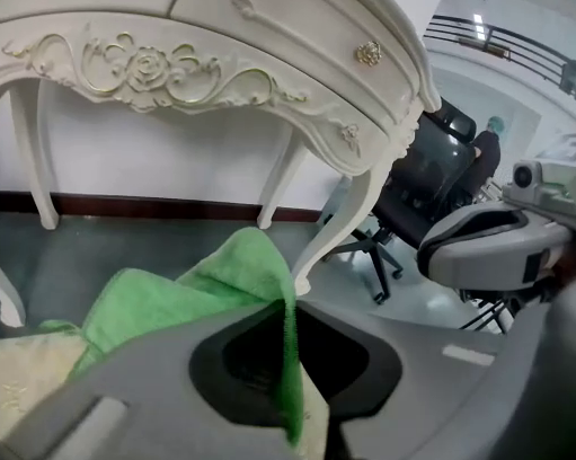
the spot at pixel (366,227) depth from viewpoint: 44 in
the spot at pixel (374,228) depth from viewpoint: 43 in
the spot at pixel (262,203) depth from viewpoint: 33 in
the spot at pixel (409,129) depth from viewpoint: 11 in
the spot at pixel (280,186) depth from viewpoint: 28 in
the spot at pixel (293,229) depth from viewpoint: 40 in
